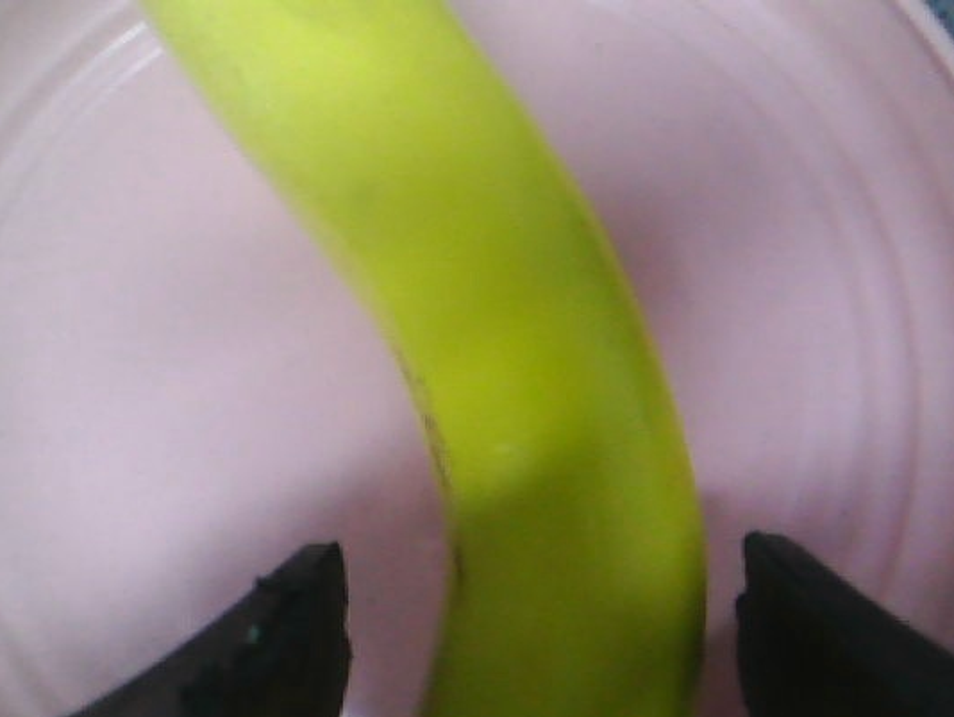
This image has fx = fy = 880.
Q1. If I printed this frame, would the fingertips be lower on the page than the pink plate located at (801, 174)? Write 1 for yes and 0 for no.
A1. 1

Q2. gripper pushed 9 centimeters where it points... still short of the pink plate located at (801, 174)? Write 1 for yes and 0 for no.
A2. 0

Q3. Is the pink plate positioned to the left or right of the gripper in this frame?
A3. right

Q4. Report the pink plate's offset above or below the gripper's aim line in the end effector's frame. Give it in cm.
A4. up 5.4

